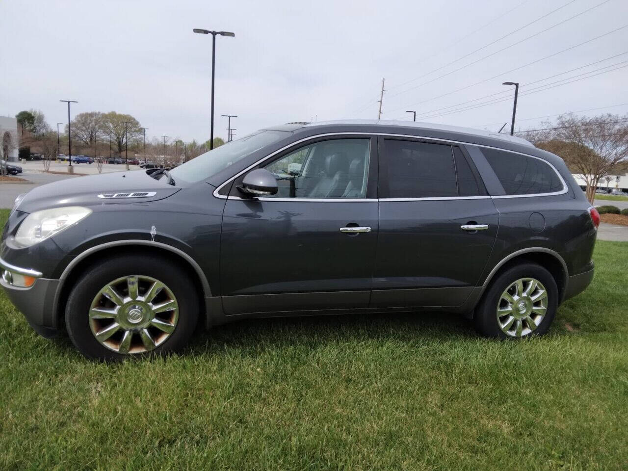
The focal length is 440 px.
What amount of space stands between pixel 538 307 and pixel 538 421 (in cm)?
142

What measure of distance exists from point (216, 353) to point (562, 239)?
298 centimetres

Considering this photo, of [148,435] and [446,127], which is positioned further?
[446,127]

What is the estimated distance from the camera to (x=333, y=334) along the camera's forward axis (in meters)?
3.67

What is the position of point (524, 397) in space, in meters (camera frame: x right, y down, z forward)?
(1.38, 1.06, 2.90)

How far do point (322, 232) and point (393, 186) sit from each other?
2.33 feet

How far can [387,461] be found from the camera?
224cm

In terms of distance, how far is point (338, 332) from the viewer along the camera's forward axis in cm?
370

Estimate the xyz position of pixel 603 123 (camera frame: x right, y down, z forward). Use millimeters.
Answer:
(13772, -5315, 21078)

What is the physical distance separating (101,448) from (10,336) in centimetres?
156

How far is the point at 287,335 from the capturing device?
3578mm

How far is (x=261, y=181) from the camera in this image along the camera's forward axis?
296cm

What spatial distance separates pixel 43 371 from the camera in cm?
280

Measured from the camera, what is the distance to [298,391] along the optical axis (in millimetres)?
2777

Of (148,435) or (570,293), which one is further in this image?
(570,293)

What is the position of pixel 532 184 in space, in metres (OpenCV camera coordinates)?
(1.88, -0.44, 3.82)

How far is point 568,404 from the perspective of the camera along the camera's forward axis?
2.87 m

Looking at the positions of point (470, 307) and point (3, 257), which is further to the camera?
point (470, 307)

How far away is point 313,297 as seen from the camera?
328 cm

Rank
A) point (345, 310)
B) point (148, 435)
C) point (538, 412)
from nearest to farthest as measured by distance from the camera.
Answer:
point (148, 435) → point (538, 412) → point (345, 310)

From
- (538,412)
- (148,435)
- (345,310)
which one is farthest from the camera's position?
(345,310)

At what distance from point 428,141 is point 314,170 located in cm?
99

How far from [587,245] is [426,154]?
170 cm
